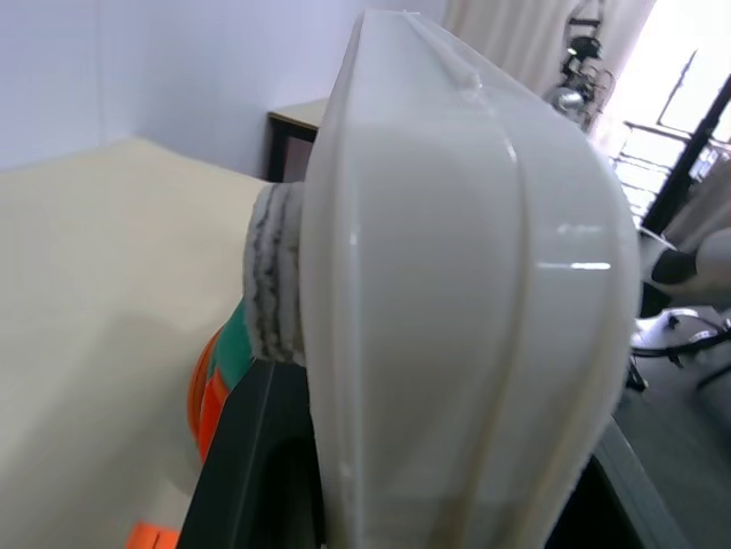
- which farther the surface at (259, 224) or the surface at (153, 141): surface at (153, 141)
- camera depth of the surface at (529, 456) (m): 0.062
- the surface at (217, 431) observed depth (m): 0.064
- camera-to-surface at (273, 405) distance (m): 0.065
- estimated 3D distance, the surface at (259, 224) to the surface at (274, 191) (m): 0.006
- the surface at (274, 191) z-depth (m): 0.065
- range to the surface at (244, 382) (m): 0.069
